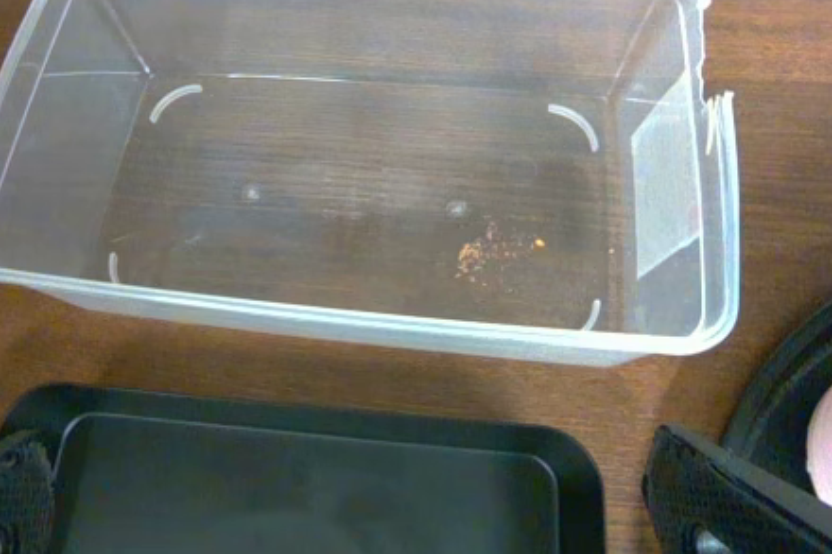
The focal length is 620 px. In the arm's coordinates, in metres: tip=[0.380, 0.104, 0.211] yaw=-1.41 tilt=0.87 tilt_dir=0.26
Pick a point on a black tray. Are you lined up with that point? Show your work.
Black tray: pixel (214, 490)
Spot straight below the gripper: (401, 493)
Offset right in the image: about -0.091 m
Offset up in the image: about 0.001 m
Image right, in the arm's axes = (cos(yaw), sin(yaw)) = (cos(-1.41), sin(-1.41)) = (0.160, -0.987)
Image up, in the arm's axes = (-sin(yaw), cos(yaw)) = (0.987, 0.160)
Move = offset right * image right + offset up * image up = -0.091 * (0.160, -0.987) + 0.001 * (0.987, 0.160) = (-0.014, 0.090) m
New position = tip + move = (0.380, 0.104) + (-0.014, 0.090) = (0.366, 0.194) m
Distance to move = sqrt((-0.014)^2 + 0.090^2) = 0.091 m
Lined up (within 0.02 m)? 0.091 >= 0.02, so no
